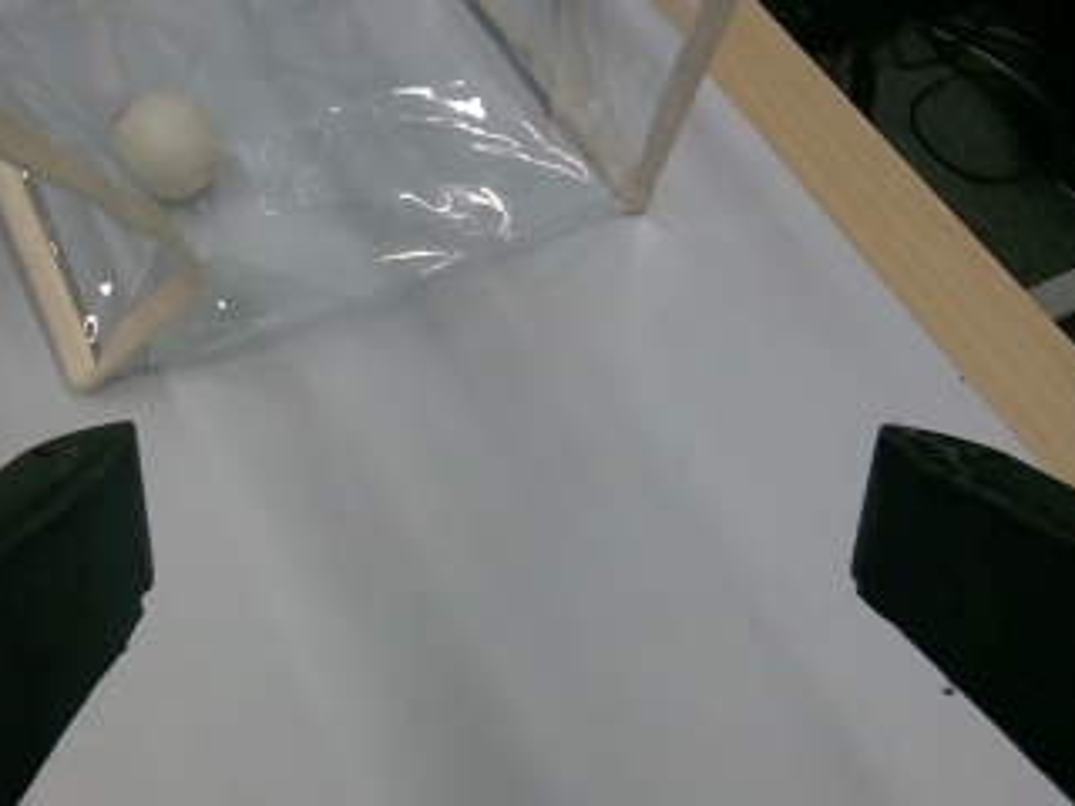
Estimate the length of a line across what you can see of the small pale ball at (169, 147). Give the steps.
Actual size ≈ 4.2 cm
Opposite edges: (129, 107), (207, 185)
Apparent size = √((207 − 129)² + (185 − 107)²) = 110 px
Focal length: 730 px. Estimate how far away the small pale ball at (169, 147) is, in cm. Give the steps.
Depth = focal length × actual size / apparent size = 730 × 4.2 / 110 = 27.9 cm
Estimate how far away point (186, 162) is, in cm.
29.3
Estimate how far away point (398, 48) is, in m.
0.35
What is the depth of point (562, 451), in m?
0.27
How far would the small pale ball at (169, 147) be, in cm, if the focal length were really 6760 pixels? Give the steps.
Depth = focal length × actual size / apparent size = 6760 × 4.2 / 110 = 258.1 cm
